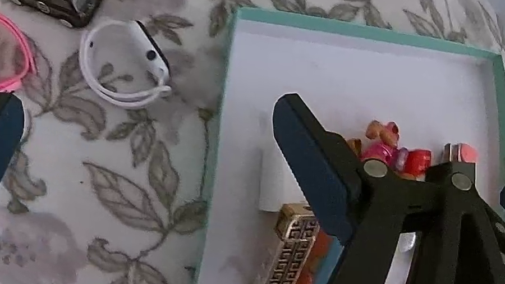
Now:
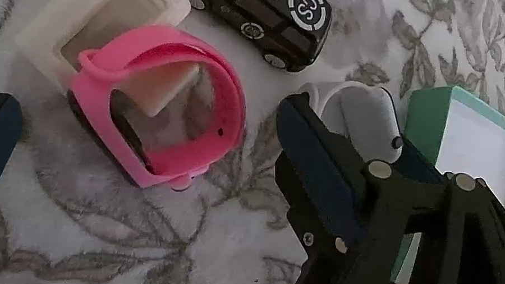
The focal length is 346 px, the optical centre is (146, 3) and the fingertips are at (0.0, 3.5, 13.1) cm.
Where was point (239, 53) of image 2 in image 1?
[46, 23]
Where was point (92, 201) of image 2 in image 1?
out of view
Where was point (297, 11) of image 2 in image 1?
out of view
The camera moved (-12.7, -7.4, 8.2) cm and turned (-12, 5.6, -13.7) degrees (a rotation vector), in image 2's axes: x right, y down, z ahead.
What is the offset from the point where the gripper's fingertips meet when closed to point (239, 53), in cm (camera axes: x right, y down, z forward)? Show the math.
In image 1: (46, 23)
Lens distortion: small
Corrected for the turn = (46, 23) rotated by (12, -5.6, 13.7) degrees = (13, -80)
Disparity in x = 13 − 239 = -226 px
Pixels from centre = 13 − 146 = -133 px
Depth = (focal length × move right − pixels from centre × move ahead) ÷ disparity = (346 × (-12.7) − (-133) × 8.2) ÷ (-226) = (-4394.2 − (-1090.6)) ÷ (-226) = -3303.6 ÷ (-226) = 14.6 cm
Right of the camera ≈ 4.1 cm
Down from the camera ≈ 2.2 cm
Offset = (right, down, depth) − fingertips = (4.1, 2.2, 14.6) − (0.0, 3.5, 13.1) = (4.1, -1.3, 1.5) cm
Between the fingers? no
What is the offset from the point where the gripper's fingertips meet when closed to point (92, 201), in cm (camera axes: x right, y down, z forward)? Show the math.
In image 1: out of view, so can't triangulate
Depth ≈ 11.3 cm
Right of the camera ≈ -2.0 cm
Down from the camera ≈ 7.4 cm
Offset = (right, down, depth) − fingertips = (-2.0, 7.4, 11.3) − (0.0, 3.5, 13.1) = (-2.0, 3.9, -1.8) cm
Between the fingers? no
